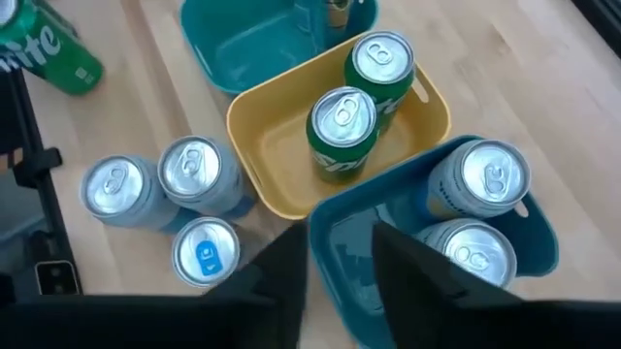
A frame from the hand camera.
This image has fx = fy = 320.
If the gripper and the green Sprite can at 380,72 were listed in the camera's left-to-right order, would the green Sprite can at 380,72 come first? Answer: no
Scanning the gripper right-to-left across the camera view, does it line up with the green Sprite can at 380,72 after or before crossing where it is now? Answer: before
